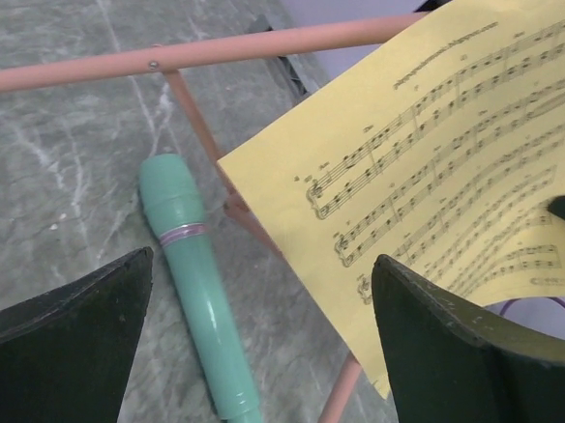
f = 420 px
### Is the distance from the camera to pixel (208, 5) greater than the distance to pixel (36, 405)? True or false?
true

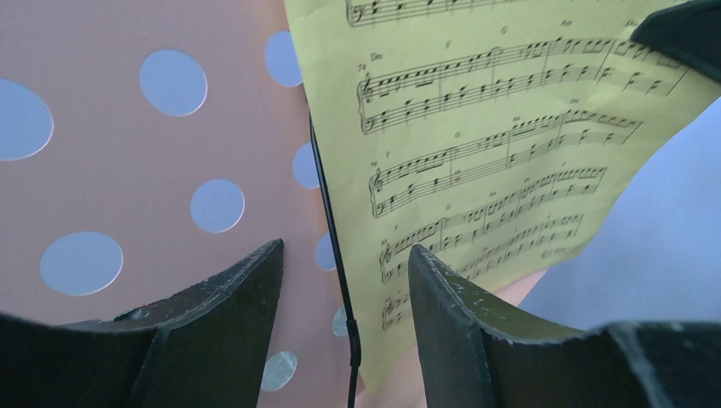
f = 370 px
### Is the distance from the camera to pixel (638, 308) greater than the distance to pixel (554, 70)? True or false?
true

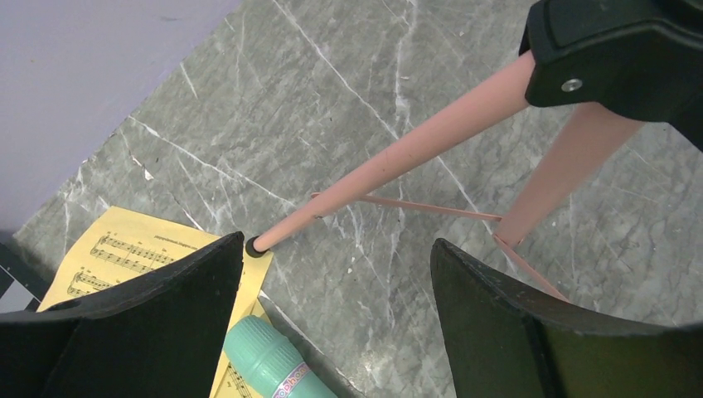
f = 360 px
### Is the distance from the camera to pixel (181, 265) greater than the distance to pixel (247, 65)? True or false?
false

